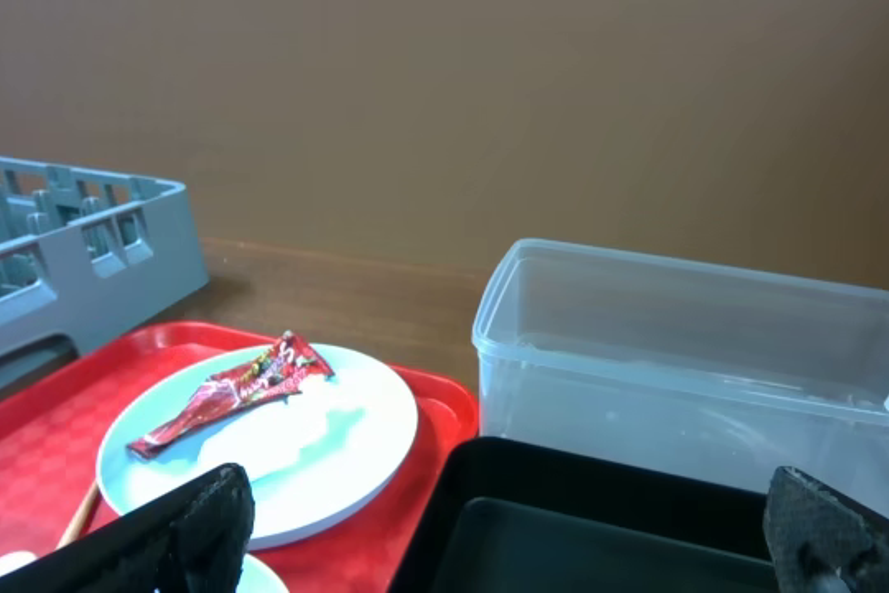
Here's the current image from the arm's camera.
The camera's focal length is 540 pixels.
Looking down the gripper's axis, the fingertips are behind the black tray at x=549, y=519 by 16.2 cm.
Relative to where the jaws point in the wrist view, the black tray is 18.2 cm down.
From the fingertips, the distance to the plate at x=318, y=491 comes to 25.8 cm.
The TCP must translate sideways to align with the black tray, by 2.3 cm to the right.
